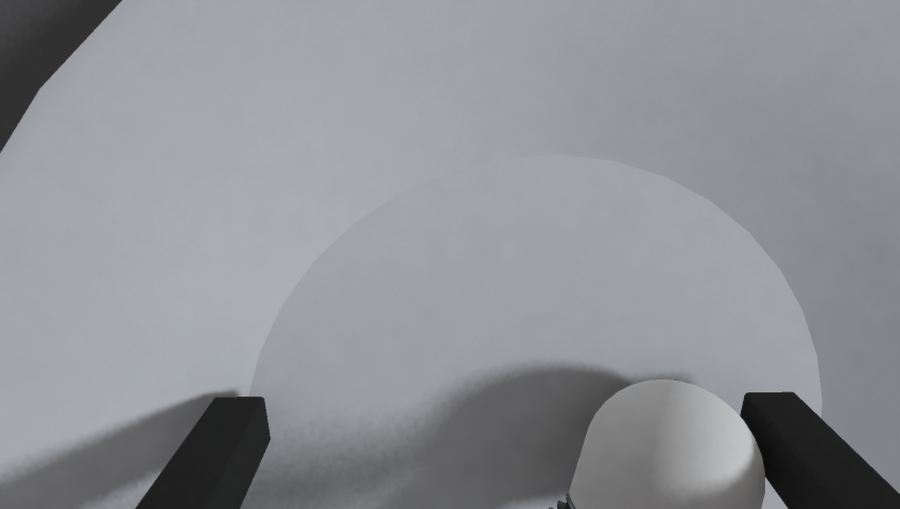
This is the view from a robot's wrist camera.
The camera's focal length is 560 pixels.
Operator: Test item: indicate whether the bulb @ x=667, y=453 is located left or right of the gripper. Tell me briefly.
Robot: The bulb @ x=667, y=453 is positioned to the gripper's right.
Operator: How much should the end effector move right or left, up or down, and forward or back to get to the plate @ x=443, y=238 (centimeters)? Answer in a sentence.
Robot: Expressed in the hand's own frame, the displacement to the plate @ x=443, y=238 is 1.2 cm to the left, 3.3 cm up and 1.3 cm forward.
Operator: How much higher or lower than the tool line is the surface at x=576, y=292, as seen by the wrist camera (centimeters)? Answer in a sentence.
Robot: For the arm to point straight at the surface at x=576, y=292, its up/down shift in the gripper's own frame is 2.2 cm up.
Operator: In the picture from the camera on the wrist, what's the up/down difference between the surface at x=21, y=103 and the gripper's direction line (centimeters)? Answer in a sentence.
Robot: The up/down offset of the surface at x=21, y=103 from the tool axis, in the gripper's own frame, is 5.9 cm up.
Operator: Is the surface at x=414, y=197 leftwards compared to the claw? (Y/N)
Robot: Y
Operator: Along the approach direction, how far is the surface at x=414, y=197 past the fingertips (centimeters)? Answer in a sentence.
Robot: Moving straight along its axis, the tool tip reaches the level of the surface at x=414, y=197 after 1.4 cm.
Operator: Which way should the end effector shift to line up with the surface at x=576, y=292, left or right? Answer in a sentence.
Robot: For alignment with the surface at x=576, y=292, the direction of travel is right.
